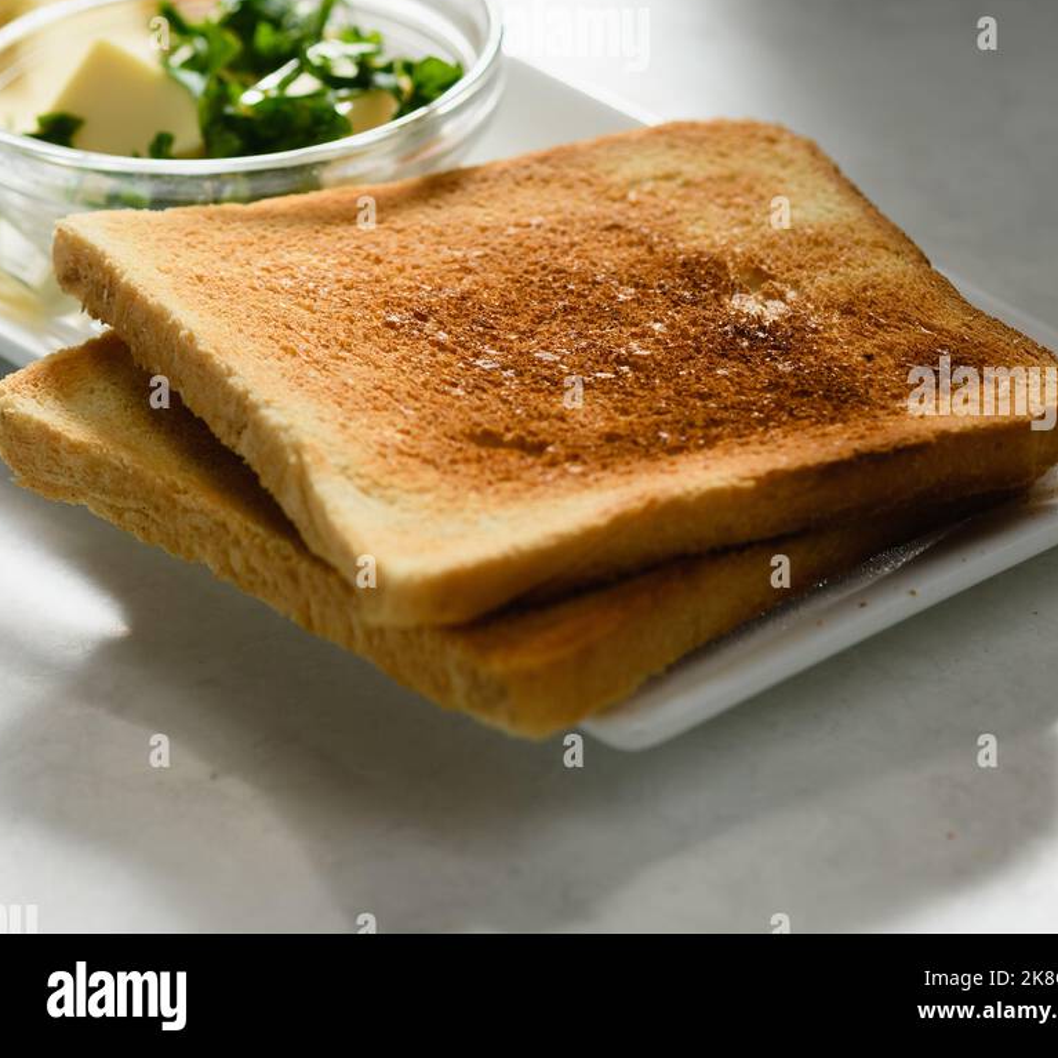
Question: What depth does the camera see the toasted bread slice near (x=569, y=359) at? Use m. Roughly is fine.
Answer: Approx. 0.39 m.

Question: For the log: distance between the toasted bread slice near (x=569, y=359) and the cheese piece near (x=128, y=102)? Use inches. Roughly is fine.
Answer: Approx. 4 in.

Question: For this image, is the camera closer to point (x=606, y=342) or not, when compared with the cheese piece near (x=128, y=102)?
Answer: Yes.

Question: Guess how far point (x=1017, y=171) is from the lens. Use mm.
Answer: Approx. 483 mm.

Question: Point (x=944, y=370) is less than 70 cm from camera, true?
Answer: Yes.

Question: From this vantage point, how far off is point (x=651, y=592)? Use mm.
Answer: Approx. 359 mm.

